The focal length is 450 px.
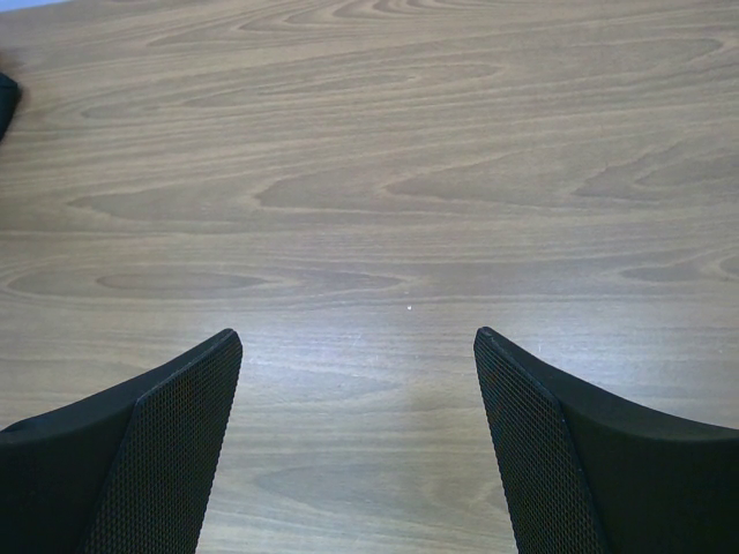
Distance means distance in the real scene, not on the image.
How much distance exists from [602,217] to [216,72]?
34.7cm

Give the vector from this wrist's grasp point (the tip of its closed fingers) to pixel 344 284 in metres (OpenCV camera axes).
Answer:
(-0.015, -0.016, 0.185)

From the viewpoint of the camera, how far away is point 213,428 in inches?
4.92

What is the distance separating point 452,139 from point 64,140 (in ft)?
1.210

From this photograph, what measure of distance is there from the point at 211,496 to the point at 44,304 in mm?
229

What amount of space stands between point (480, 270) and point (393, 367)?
0.090 metres

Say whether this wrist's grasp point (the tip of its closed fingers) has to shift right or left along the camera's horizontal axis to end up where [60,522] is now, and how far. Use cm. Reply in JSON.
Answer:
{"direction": "left", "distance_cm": 4.0}

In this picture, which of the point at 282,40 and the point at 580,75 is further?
the point at 282,40

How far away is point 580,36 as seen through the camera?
339 mm

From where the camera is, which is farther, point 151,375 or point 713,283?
point 713,283

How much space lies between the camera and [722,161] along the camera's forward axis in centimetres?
29.6

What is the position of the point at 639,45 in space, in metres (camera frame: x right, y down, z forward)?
(0.194, -0.171, 0.327)

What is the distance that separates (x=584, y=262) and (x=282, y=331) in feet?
0.712

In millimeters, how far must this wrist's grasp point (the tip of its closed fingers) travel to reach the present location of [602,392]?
79

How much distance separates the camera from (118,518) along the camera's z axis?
80mm

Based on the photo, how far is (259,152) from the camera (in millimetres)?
378

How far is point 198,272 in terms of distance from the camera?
0.364m

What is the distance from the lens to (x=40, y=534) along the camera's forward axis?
0.212ft

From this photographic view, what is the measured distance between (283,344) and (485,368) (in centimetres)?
22.0

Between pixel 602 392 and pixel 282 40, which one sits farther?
pixel 282 40

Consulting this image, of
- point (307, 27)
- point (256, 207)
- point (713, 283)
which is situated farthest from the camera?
point (307, 27)

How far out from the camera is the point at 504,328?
302mm

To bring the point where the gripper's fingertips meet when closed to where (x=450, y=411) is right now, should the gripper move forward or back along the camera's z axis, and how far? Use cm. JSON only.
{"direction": "forward", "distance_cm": 14.8}

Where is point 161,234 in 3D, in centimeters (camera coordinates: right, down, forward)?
(-17.9, -3.8, 38.0)

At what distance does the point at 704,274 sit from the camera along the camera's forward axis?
11.13 inches

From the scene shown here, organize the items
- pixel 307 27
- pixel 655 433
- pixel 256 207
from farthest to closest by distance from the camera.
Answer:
pixel 307 27 > pixel 256 207 > pixel 655 433

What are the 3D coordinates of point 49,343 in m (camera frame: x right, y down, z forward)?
(-0.274, 0.054, 0.380)
